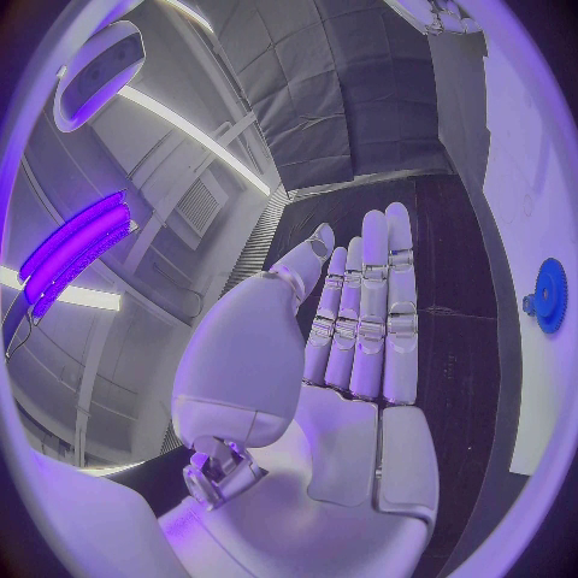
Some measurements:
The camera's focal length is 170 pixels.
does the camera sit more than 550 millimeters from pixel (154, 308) Yes
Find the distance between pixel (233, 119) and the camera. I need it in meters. 1.655 meters from the camera.
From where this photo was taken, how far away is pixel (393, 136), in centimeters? 76.8 centimeters.
